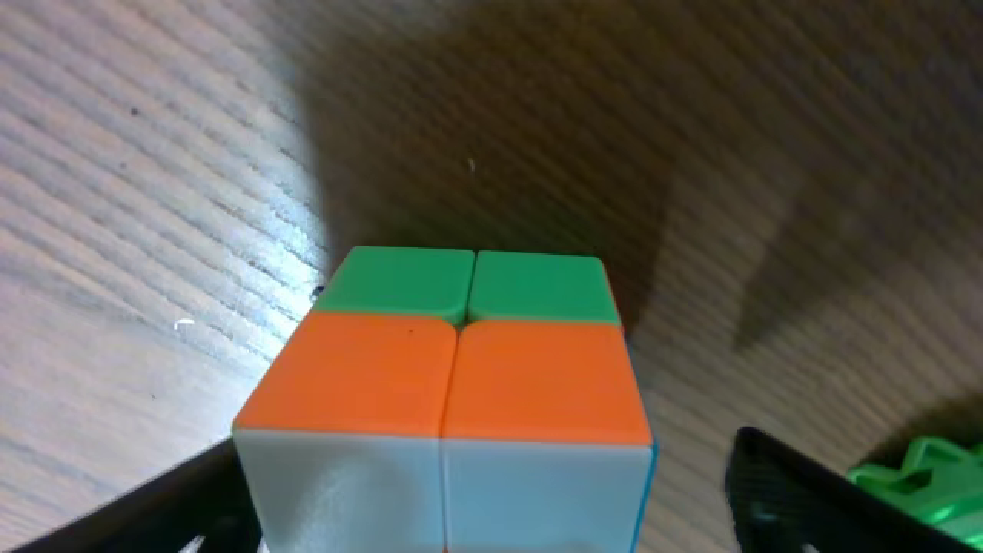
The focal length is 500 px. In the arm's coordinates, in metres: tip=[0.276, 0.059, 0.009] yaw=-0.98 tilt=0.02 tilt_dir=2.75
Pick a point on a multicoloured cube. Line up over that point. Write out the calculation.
Multicoloured cube: pixel (441, 432)
Where the gripper would land: (494, 376)
Error right in the image ≈ -0.004 m
Error up in the image ≈ 0.032 m, after correcting for the viewing angle (in raw pixels, the point is below the landing spot)
Image right, in the arm's axes = (cos(yaw), sin(yaw)) = (cos(-0.98), sin(-0.98)) = (0.557, -0.830)
Image up, in the arm's axes = (-sin(yaw), cos(yaw)) = (0.830, 0.557)
Move = error right * image right + error up * image up = -0.004 * (0.557, -0.830) + 0.032 * (0.830, 0.557) = (0.024, 0.021) m
New position = tip + move = (0.276, 0.059) + (0.024, 0.021) = (0.300, 0.080) m
Length of the move = sqrt(0.024^2 + 0.021^2) = 0.032 m
Lined up before moving (within 0.02 m)? 0.032 >= 0.02, so no
